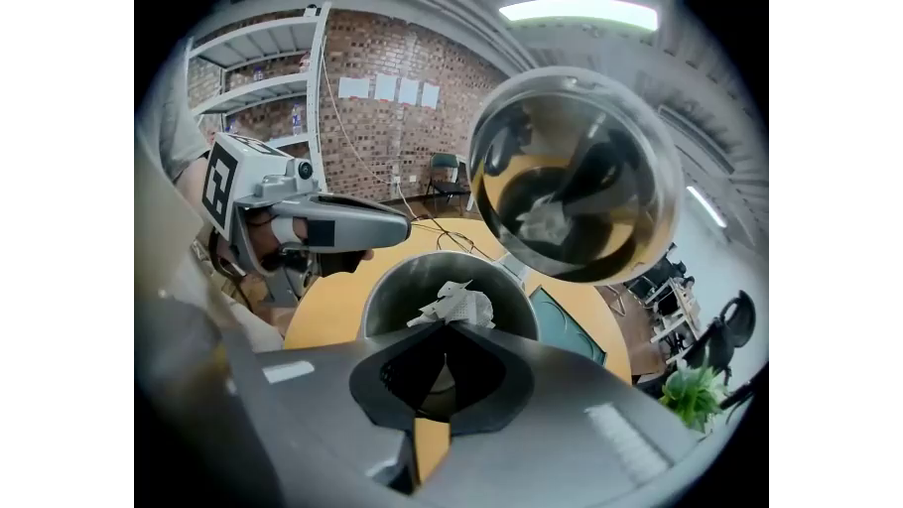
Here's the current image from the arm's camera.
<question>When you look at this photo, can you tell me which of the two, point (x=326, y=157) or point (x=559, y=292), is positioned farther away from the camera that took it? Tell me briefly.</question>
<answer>I think point (x=326, y=157).</answer>
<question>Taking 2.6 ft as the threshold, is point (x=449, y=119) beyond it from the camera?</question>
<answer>Yes</answer>
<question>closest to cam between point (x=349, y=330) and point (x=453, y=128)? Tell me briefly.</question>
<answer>The closer one is point (x=349, y=330).</answer>
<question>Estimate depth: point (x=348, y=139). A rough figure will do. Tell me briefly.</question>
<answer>Around 4 ft.</answer>
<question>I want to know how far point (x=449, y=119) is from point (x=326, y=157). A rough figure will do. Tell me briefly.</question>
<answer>It's about 5 ft.</answer>
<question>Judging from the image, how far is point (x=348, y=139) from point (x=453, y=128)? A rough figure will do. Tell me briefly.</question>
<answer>Roughly 5 ft in a straight line.</answer>
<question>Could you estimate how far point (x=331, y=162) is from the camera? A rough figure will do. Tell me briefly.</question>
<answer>Depth: 4 ft.</answer>
